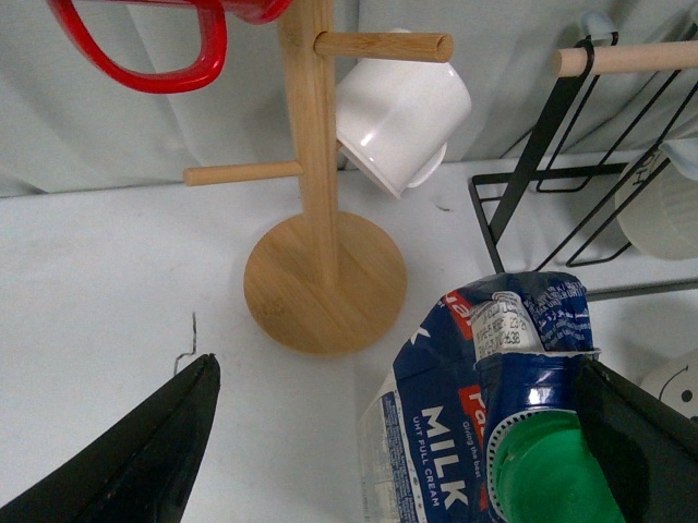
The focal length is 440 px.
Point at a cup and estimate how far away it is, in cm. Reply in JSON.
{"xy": [400, 109], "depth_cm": 21.9}
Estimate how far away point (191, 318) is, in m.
0.33
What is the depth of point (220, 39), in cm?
13.0
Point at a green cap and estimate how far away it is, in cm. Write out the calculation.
Position in the image: (549, 479)
Edge pixels: (499, 504), (596, 460)
Apparent size = sqrt((596 - 499)^2 + (504 - 460)^2) = 107 px
True size: about 2.3 cm
Depth = focal length * true size / apparent size = 440 * 2.3 / 107 = 9.5 cm
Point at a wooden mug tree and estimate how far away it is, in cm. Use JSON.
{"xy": [325, 275], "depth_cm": 31.3}
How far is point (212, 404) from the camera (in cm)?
9.7
